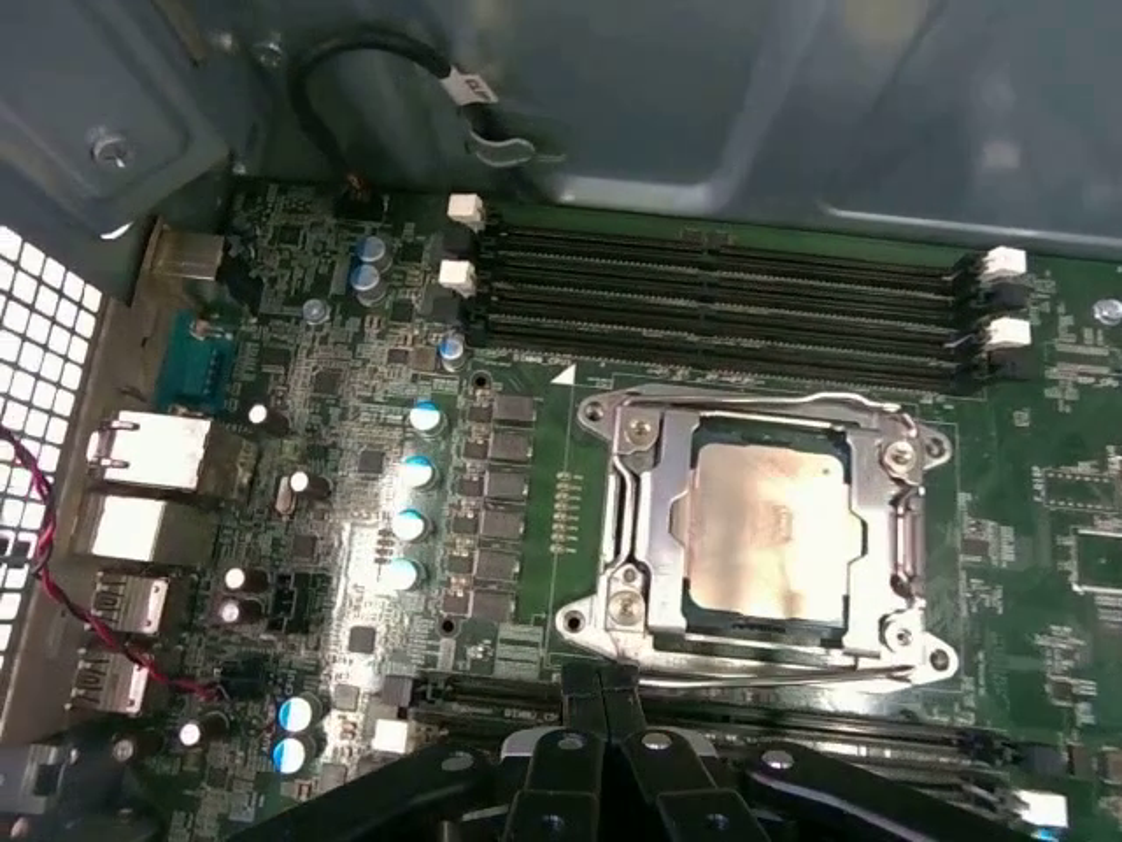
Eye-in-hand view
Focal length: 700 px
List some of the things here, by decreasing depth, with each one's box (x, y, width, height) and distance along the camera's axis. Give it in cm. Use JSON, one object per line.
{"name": "black RAM slot", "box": [480, 258, 472, 70], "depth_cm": 19.7}
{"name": "black RAM slot", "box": [487, 284, 468, 77], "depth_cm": 19.6}
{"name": "black RAM slot", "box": [472, 319, 487, 72], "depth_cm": 19.4}
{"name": "blue-topped capacitor", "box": [354, 235, 39, 39], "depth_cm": 19.3}
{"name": "blue-topped capacitor", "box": [349, 263, 37, 44], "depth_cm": 19.1}
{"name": "blue-topped capacitor", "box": [437, 332, 31, 40], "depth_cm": 18.6}
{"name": "green motherboard", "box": [144, 182, 978, 660], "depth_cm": 18.5}
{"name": "blue-topped capacitor", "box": [408, 400, 37, 37], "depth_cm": 18.2}
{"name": "black cable", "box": [288, 28, 215, 160], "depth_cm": 17.9}
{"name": "blue-topped capacitor", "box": [400, 454, 38, 37], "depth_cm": 17.9}
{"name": "blue-topped capacitor", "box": [391, 509, 39, 33], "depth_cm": 17.6}
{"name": "blue-topped capacitor", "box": [377, 558, 47, 35], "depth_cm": 17.3}
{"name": "blue-topped capacitor", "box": [277, 693, 47, 40], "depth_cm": 16.5}
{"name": "blue-topped capacitor", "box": [270, 735, 44, 40], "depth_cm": 16.3}
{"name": "silver ethernet port", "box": [88, 410, 170, 90], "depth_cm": 15.9}
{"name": "silver ethernet port", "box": [75, 491, 142, 76], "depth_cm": 15.5}

